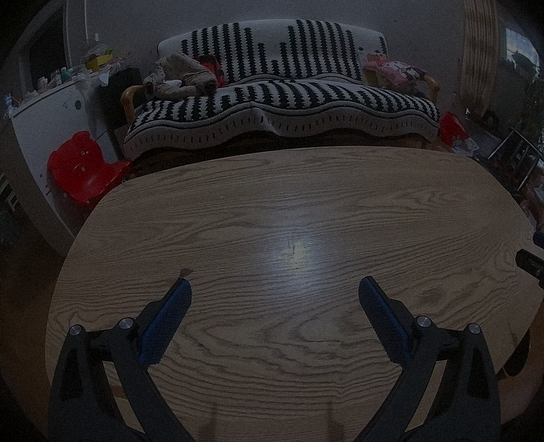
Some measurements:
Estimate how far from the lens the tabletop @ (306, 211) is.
0.309 m
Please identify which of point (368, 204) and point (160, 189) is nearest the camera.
point (368, 204)
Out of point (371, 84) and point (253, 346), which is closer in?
point (253, 346)
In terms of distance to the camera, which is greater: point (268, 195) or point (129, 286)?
point (268, 195)
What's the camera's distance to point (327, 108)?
0.758 m
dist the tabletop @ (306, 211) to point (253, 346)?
0.201 m
